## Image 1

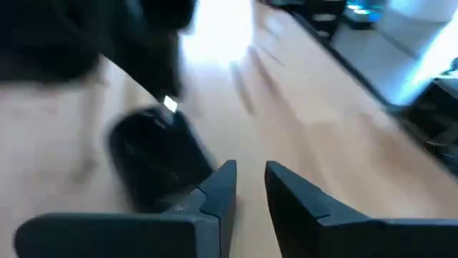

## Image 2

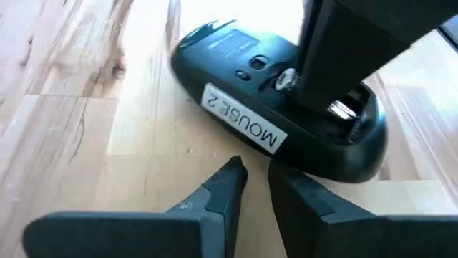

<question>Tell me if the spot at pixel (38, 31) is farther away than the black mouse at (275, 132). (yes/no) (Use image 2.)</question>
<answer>Yes</answer>
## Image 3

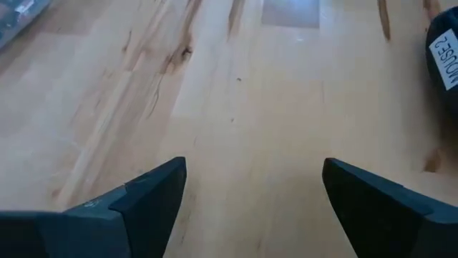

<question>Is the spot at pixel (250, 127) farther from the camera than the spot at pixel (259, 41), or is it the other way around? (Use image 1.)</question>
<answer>The spot at pixel (259, 41)</answer>
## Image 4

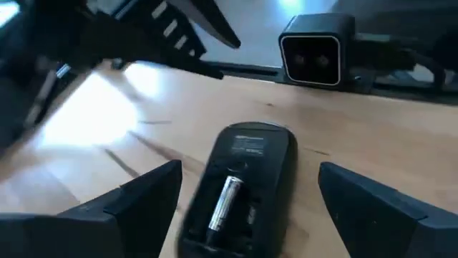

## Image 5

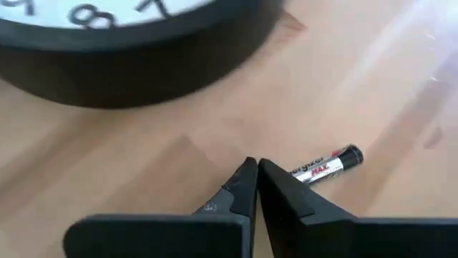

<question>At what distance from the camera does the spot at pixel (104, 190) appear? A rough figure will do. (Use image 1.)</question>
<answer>Approx. 163 millimeters</answer>
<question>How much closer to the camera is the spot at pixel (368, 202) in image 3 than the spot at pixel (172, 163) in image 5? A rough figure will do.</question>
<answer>29 millimeters</answer>
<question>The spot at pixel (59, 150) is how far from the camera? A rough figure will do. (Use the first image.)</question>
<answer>Approx. 184 millimeters</answer>
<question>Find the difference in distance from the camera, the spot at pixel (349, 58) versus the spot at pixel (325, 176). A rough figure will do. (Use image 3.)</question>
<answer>Approx. 46 millimeters</answer>
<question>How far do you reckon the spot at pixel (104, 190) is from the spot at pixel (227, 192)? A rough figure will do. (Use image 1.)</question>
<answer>Approx. 129 millimeters</answer>
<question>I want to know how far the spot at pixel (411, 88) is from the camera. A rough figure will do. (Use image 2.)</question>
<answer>Approx. 162 millimeters</answer>
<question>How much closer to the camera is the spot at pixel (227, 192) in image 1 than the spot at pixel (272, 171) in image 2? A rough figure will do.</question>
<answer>25 millimeters</answer>
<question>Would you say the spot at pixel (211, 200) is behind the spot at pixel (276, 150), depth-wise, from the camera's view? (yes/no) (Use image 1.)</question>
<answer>No</answer>
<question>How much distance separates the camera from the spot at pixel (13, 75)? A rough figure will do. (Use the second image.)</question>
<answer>Approx. 112 millimeters</answer>
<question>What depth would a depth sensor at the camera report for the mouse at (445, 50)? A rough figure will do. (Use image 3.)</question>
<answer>Approx. 124 millimeters</answer>
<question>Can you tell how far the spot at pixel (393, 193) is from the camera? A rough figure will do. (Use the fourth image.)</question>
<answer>Approx. 71 millimeters</answer>
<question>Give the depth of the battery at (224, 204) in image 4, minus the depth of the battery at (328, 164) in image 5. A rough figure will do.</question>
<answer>29 millimeters</answer>
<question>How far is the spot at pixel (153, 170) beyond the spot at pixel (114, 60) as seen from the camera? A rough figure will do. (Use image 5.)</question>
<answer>Approx. 20 millimeters</answer>
